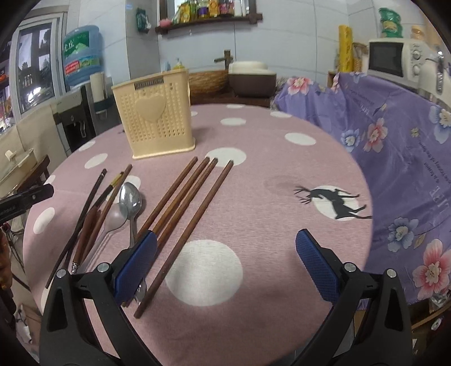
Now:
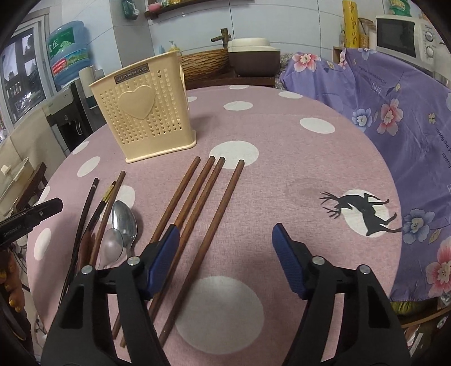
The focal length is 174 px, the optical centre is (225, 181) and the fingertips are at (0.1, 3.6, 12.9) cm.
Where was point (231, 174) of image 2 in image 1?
[222, 170]
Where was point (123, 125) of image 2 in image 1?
[136, 125]
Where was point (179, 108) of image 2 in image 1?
[184, 116]
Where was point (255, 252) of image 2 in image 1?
[237, 223]
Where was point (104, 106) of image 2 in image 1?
[122, 107]
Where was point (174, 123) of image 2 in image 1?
[178, 128]
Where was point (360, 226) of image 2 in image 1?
[329, 211]
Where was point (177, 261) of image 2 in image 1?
[172, 228]
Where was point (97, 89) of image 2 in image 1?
[119, 91]
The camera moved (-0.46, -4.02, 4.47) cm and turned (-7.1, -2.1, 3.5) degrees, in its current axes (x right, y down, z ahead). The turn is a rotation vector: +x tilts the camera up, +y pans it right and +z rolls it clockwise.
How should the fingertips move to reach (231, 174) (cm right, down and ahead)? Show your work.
Same point in image 1: (222, 170)
Lens distortion: small
Corrected for the turn = (222, 170) rotated by (7.1, 2.1, -3.5) degrees = (227, 148)
Disparity in y = 148 - 174 = -26 px
Pixels from centre = 148 - 181 = -33 px
Depth = (focal length * move down - pixels from centre * move ahead) / disparity = (174 * (-4.02) - (-33) * 4.47) / (-26) = (-699.48 - (-147.51)) / (-26) = -551.97 / (-26) = 21.2 cm
Right of the camera = (x - centre x) * depth / focal length = (231 - 225) * 21.2 / 174 = 0.7 cm
Down from the camera = (y - centre y) * depth / focal length = (174 - 181) * 21.2 / 174 = -0.9 cm
Offset = (right, down, depth) - fingertips = (0.7, -0.9, 21.2) - (0.1, 3.6, 12.9) = (0.6, -4.5, 8.3) cm
Is that point where the fingertips would close? no
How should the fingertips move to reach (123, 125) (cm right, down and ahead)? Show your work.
Same point in image 1: (136, 125)
Lens distortion: too large to triangulate
Depth ~ 22.3 cm
Right of the camera ~ -15.7 cm
Down from the camera ~ -8.7 cm
Offset = (right, down, depth) - fingertips = (-15.7, -8.7, 22.3) - (0.1, 3.6, 12.9) = (-15.8, -12.3, 9.4) cm
Is that point where the fingertips would close? no
